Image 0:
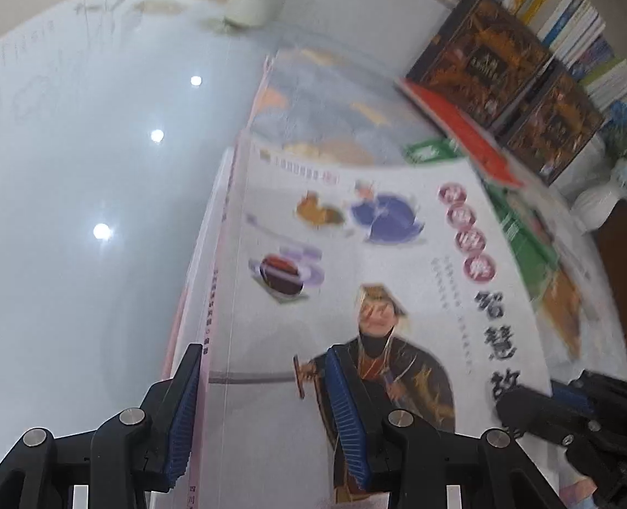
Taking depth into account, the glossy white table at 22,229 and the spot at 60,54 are 240 mm apart.
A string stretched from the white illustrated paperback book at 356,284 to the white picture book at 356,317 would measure 18 mm.
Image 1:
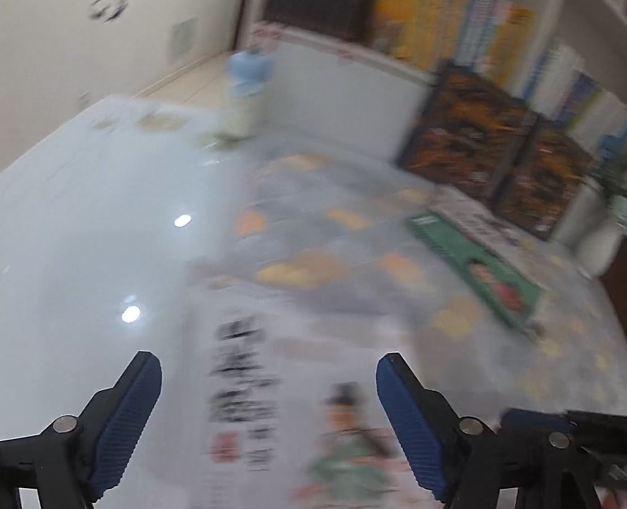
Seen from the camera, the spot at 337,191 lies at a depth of 476 mm.
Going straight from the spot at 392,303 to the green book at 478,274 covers 164 mm.
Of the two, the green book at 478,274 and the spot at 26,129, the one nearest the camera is the green book at 478,274.
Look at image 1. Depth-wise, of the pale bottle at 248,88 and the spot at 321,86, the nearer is the pale bottle at 248,88.
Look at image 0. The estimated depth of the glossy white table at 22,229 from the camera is 139 mm.
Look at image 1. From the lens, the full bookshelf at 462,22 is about 470 mm away.
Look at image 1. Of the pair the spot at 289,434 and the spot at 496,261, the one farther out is the spot at 496,261.
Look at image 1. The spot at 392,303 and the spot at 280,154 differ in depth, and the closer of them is the spot at 392,303.
